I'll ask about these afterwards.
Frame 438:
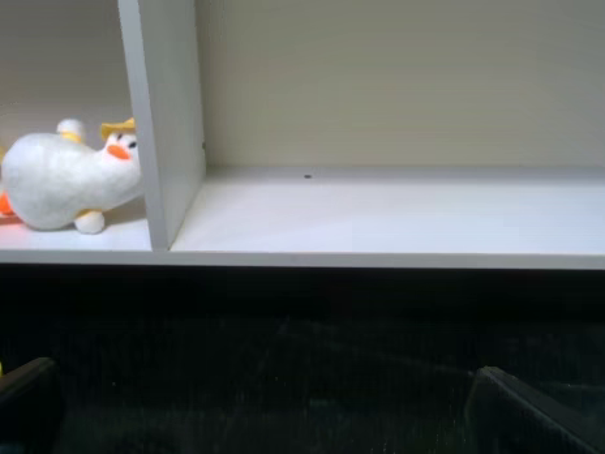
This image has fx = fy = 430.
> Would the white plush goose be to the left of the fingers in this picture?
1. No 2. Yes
2
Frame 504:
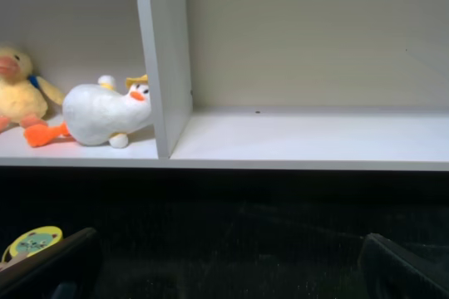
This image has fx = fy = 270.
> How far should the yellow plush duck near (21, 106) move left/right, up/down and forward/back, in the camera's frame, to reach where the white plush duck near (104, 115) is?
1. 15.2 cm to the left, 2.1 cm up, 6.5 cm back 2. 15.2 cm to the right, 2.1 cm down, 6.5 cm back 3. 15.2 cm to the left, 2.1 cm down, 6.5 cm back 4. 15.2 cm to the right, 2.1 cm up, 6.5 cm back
2
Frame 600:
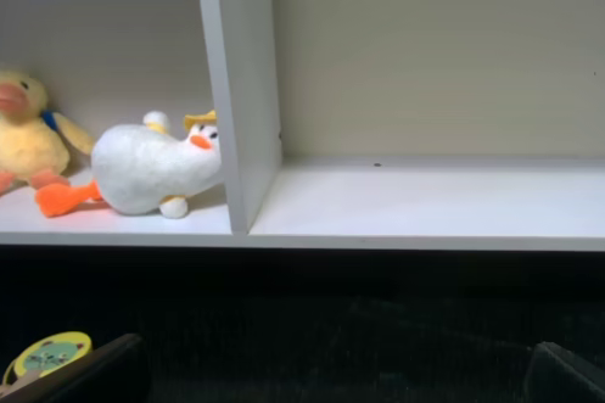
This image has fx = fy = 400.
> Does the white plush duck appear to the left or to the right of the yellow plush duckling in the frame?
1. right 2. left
1
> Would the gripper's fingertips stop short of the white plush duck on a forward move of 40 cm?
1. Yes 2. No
2
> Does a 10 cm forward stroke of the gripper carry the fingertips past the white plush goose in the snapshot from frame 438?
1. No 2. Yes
1
